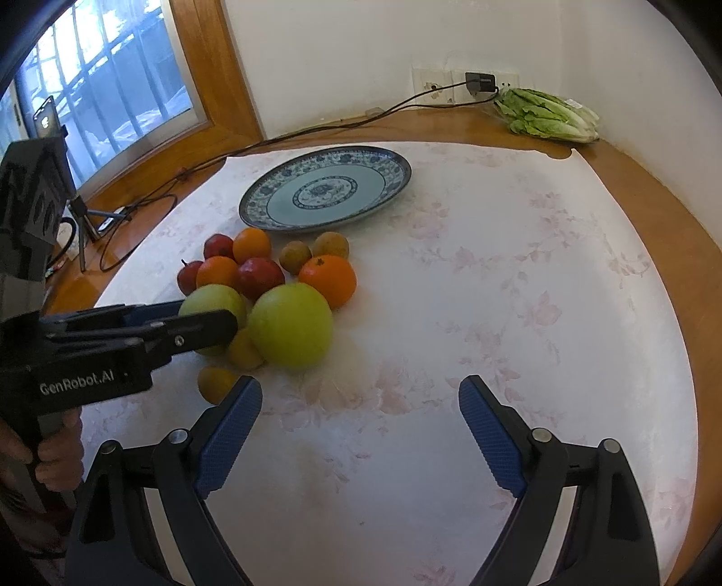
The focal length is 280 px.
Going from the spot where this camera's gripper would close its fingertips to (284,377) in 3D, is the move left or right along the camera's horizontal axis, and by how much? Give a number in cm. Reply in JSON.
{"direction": "left", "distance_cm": 4.6}

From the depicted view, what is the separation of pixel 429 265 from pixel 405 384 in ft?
0.287

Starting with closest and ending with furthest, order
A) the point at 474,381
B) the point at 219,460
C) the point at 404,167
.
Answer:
the point at 219,460 → the point at 474,381 → the point at 404,167

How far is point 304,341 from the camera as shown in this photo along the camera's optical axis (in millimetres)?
132

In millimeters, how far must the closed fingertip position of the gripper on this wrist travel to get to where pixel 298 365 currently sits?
34

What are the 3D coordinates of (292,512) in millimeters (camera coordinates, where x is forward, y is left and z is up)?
(105, 34, -102)

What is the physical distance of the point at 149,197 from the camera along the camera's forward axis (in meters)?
0.461

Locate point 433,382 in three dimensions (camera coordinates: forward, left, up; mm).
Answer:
(139, -37, -41)

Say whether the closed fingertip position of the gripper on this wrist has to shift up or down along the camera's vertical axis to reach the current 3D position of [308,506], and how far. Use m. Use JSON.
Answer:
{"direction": "down", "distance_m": 0.062}

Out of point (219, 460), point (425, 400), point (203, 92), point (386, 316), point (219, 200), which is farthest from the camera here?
point (203, 92)

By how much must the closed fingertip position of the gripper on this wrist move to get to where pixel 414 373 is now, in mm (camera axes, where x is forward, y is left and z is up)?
(14, -27, -1)

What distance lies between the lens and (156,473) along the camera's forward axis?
0.047 meters

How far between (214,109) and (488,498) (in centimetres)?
67.0

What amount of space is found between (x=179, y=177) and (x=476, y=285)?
23.45 inches

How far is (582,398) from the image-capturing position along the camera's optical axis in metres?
0.112

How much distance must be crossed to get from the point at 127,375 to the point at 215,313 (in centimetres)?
6.6

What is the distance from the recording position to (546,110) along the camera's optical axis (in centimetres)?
31.7

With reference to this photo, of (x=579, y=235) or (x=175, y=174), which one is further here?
(x=175, y=174)

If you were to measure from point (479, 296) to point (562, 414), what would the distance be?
0.090 metres

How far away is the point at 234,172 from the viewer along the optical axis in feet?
1.246

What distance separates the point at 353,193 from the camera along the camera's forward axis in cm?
25.7

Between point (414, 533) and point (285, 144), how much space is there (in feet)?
1.811

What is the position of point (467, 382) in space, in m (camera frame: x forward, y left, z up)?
(0.102, -0.042, -0.031)

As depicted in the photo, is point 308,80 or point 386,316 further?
point 308,80

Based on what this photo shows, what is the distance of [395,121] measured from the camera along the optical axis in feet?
1.423

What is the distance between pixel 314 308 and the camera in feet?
0.448

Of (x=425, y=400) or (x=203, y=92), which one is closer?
(x=425, y=400)
